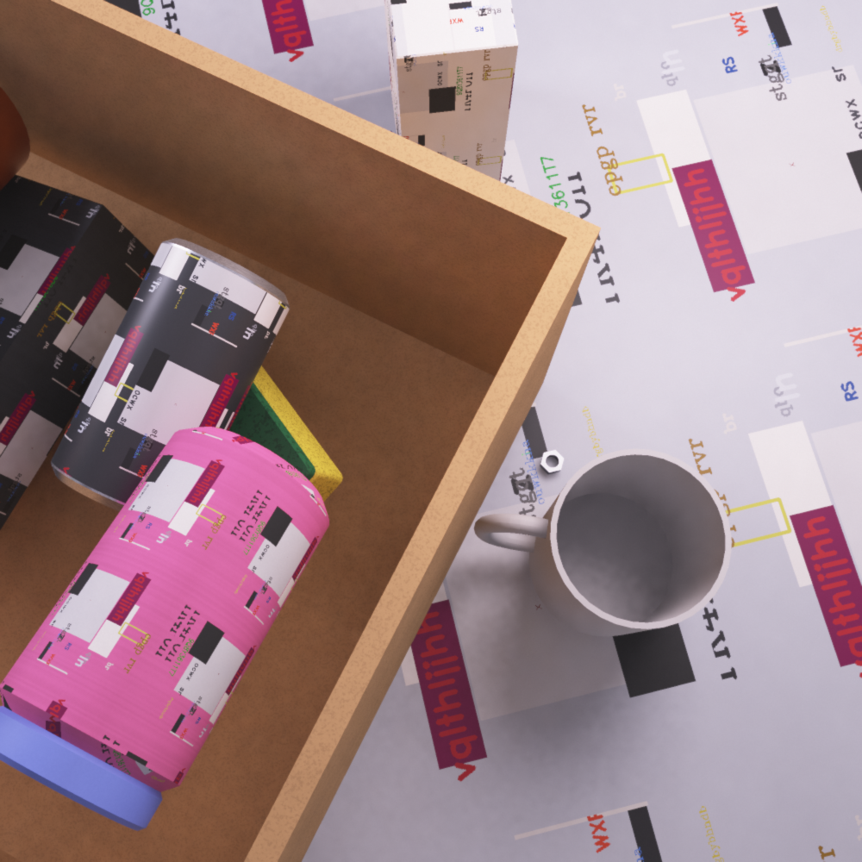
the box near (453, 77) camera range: 0.50m
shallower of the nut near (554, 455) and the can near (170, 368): The can
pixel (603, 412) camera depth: 0.60m
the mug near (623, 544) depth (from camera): 0.57m
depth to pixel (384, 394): 0.60m
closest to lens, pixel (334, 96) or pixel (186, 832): Pixel (186, 832)
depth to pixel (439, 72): 0.49m
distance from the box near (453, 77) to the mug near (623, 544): 0.29m
